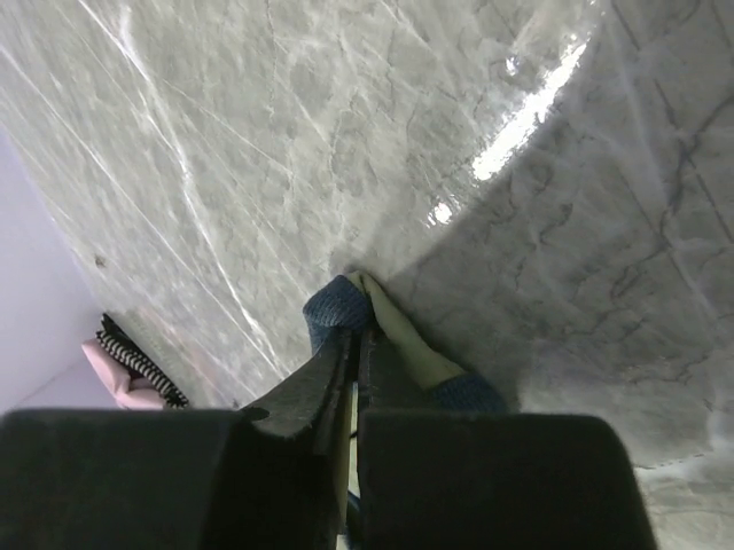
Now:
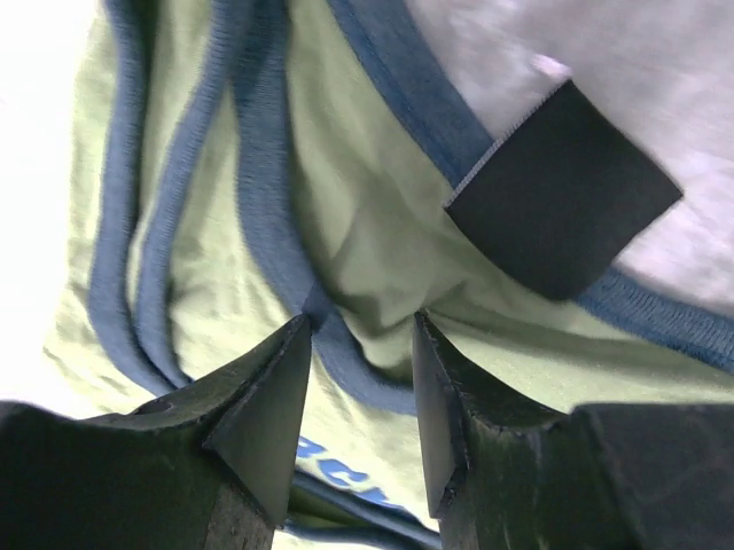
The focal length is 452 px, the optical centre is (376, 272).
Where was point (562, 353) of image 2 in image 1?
out of view
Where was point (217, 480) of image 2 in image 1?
on the gripper
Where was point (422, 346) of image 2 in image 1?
on the gripper
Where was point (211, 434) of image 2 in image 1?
on the gripper
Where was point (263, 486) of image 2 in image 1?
on the gripper
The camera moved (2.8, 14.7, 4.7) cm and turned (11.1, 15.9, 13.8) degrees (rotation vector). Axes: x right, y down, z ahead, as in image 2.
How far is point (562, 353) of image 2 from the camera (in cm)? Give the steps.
Match in image 1: out of view, so can't triangulate
Estimated depth ≈ 13.4 cm
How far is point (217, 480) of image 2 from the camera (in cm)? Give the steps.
Match in image 1: it moves with the camera, so can't triangulate
Estimated depth ≈ 6.7 cm
